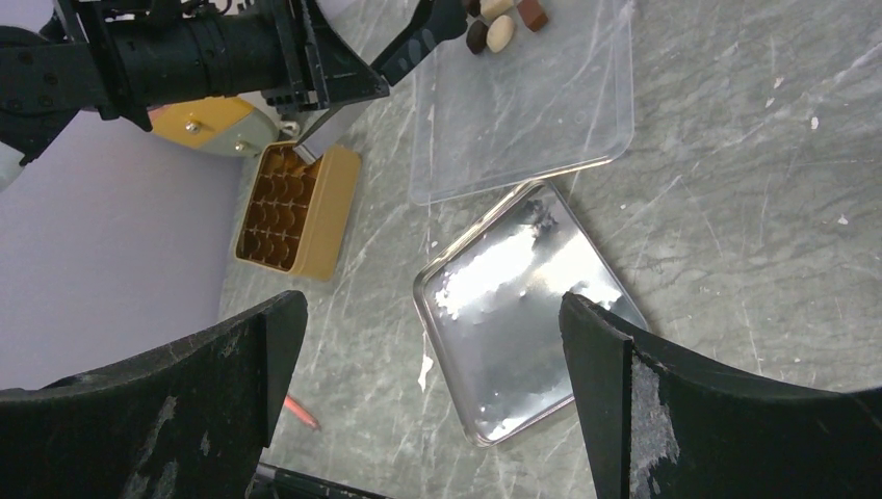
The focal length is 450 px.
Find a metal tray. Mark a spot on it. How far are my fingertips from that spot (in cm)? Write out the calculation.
Where the fingertips would meet: at (431, 304), depth ≈ 14.9 cm
Metal tray: at (522, 259), depth ≈ 40.8 cm
Ahead = object depth - fingertip depth = 40.8 - 14.9 = 25.9 cm
Right of the fingertips ≈ 7.2 cm
Down from the fingertips ≈ -0.8 cm
Straight-line distance = √(ahead² + right² + down²) = √(25.9² + 7.2² + (-0.8)²) = 26.9 cm
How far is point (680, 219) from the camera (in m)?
0.33
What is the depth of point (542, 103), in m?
0.43
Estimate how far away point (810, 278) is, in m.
0.27
